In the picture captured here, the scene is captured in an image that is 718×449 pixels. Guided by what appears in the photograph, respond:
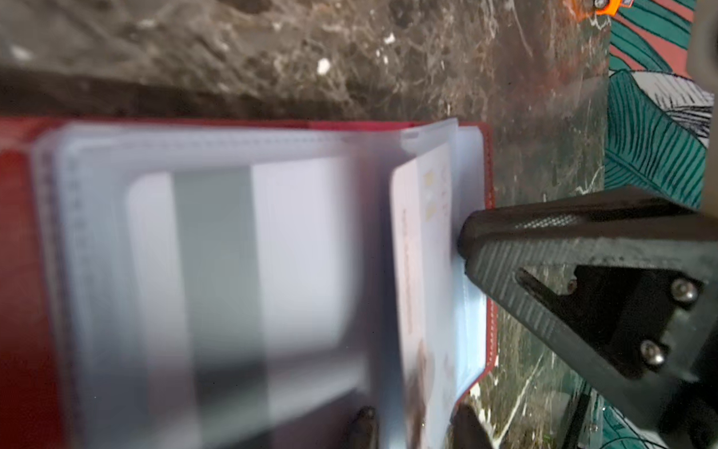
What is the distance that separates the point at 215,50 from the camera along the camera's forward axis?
7.2cm

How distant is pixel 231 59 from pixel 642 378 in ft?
0.459

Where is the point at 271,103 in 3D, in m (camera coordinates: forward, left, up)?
(0.082, 0.017, 0.024)

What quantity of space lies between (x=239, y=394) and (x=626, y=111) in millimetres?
649

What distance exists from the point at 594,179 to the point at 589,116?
0.300 feet

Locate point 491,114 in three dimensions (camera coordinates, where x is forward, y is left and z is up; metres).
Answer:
(0.172, -0.063, 0.049)

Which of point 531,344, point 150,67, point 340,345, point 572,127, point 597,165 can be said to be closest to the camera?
point 150,67

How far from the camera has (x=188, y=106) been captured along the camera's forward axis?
0.070 meters

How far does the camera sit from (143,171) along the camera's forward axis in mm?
59

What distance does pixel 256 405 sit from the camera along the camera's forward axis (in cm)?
7.7

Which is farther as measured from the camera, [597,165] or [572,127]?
[597,165]

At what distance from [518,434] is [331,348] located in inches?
8.19

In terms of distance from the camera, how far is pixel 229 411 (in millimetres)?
73

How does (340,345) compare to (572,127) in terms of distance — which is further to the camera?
(572,127)

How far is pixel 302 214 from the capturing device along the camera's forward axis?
81mm

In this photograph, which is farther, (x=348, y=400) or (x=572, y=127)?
(x=572, y=127)

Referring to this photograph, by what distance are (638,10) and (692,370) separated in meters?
0.595

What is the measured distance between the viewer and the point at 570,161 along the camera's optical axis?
1.028 ft

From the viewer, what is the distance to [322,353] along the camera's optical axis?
8.9 centimetres

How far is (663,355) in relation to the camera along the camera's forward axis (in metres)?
0.109

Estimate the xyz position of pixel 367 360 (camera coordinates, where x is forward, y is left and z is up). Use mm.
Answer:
(101, -3, -33)

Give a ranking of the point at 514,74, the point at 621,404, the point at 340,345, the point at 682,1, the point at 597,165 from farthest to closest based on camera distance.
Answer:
the point at 682,1, the point at 597,165, the point at 514,74, the point at 621,404, the point at 340,345

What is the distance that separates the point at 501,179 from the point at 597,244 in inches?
3.31
